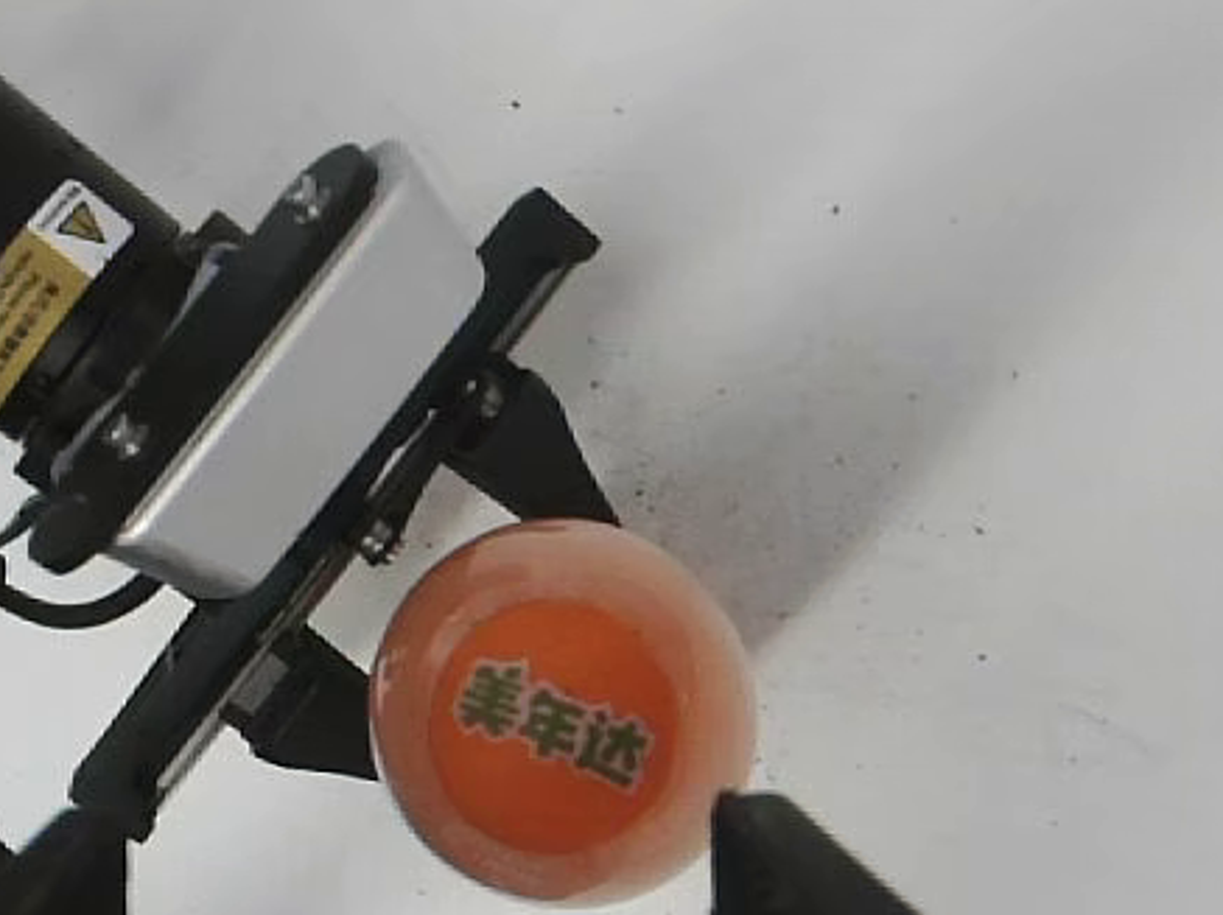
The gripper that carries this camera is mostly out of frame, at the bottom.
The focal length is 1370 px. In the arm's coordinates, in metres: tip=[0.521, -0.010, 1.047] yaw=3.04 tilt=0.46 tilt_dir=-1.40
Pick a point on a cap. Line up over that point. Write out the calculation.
Cap: at (569, 709)
Going straight down, the gripper lands at: (457, 847)
Gap right in the image ≈ 0.013 m
Gap up in the image ≈ 0.015 m
Image right, in the arm's axes = (cos(yaw), sin(yaw)) = (cos(3.04), sin(3.04)) = (-0.995, 0.101)
Image up, in the arm's axes = (-sin(yaw), cos(yaw)) = (-0.101, -0.995)
Move = gap right × image right + gap up × image up = 0.013 × (-0.995, 0.101) + 0.015 × (-0.101, -0.995) = (-0.014, -0.014) m
New position = tip + move = (0.521, -0.010) + (-0.014, -0.014) = (0.507, -0.024) m
Length of the move = √((-0.014)² + (-0.014)²) = 0.01980 m
Lined up already (within 0.02 m)? 0.01980 < 0.02, so yes
